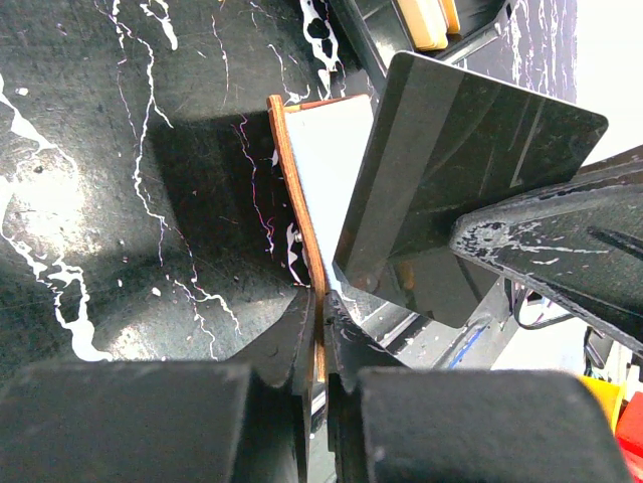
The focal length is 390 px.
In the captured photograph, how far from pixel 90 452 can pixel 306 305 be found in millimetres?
92

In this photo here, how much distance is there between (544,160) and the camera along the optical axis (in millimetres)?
100

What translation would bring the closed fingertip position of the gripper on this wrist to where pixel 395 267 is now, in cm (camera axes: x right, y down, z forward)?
(2.7, -1.2, -1.5)

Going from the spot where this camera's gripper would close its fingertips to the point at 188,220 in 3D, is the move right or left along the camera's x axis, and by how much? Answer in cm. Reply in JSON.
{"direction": "left", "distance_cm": 5.7}

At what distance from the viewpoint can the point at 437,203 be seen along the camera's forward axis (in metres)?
0.12

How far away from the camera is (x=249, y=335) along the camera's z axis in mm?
95

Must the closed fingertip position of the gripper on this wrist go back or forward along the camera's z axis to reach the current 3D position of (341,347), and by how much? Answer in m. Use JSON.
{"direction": "back", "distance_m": 0.060}

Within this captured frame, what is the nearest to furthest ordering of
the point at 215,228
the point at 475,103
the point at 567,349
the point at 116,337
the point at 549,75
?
the point at 475,103
the point at 116,337
the point at 215,228
the point at 549,75
the point at 567,349

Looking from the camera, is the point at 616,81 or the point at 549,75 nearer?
the point at 549,75

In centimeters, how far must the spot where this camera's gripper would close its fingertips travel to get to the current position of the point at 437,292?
4.4

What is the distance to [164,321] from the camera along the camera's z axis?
16.7 centimetres

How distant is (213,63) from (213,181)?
0.170 ft

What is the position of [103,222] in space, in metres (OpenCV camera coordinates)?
(-0.083, -0.008, 0.147)

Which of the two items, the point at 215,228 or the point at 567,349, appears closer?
the point at 215,228

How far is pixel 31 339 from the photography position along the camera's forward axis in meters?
0.13

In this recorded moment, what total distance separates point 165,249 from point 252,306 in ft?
0.18

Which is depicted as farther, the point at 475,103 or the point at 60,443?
the point at 475,103

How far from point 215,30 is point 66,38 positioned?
61mm

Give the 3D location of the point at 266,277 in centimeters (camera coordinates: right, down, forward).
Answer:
(-2.9, 1.7, 20.5)

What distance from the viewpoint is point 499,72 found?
1.299 ft

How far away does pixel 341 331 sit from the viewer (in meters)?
0.10

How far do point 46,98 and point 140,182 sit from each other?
4.0 cm

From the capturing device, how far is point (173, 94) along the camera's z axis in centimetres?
16.1

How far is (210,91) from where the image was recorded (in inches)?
6.81

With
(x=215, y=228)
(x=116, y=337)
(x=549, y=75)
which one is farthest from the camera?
(x=549, y=75)

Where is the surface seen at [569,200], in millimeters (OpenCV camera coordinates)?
(61, -11, 97)
